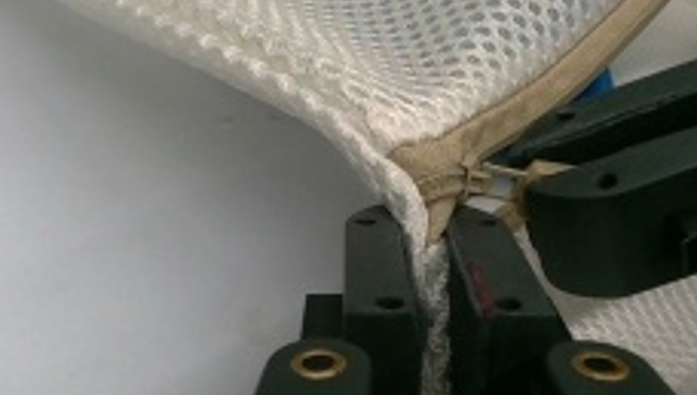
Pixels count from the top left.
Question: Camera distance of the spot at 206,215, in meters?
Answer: Around 0.17 m.

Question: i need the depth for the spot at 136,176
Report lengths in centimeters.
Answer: Around 17 cm.

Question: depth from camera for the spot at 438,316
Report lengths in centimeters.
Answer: Around 9 cm.

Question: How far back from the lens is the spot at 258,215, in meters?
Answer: Around 0.17 m.

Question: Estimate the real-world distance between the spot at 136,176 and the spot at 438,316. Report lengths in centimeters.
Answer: Around 10 cm.

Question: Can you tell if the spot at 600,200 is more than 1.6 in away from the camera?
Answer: Yes.

